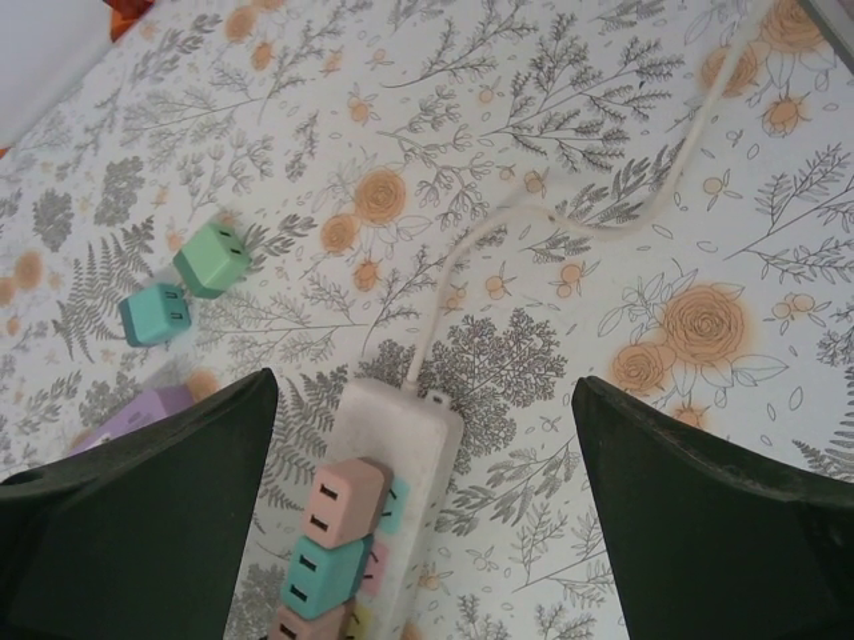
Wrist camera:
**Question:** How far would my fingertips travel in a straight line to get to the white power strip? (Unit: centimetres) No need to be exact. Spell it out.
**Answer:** Sixteen centimetres

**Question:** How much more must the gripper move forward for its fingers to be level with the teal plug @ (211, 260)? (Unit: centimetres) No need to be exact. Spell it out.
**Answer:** Twenty centimetres

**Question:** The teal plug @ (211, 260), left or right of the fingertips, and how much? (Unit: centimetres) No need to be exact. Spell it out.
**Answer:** Sixteen centimetres left

